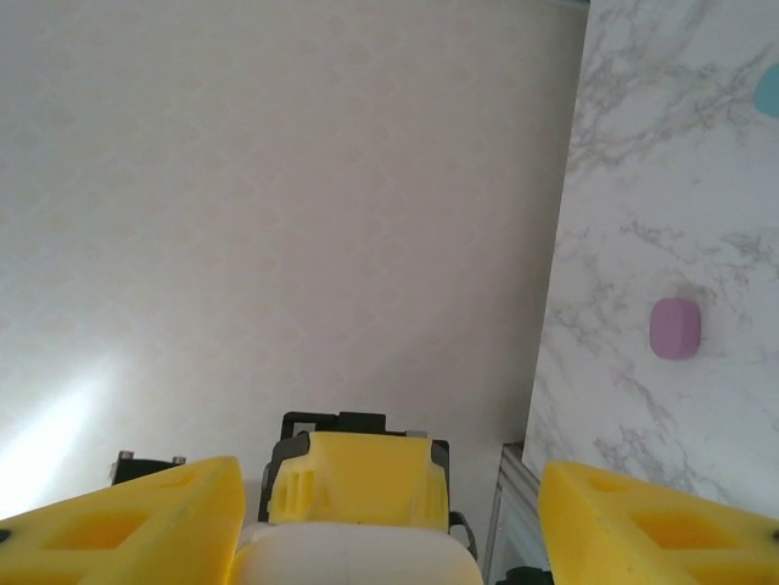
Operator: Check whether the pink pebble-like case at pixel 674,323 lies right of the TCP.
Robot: Yes
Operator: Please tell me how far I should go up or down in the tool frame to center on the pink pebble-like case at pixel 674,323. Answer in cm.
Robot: 14.6 cm down
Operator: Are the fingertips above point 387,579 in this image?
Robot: Yes
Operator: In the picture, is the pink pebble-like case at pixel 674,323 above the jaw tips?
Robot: Yes
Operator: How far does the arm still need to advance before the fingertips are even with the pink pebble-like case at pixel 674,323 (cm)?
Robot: Around 32.5 cm
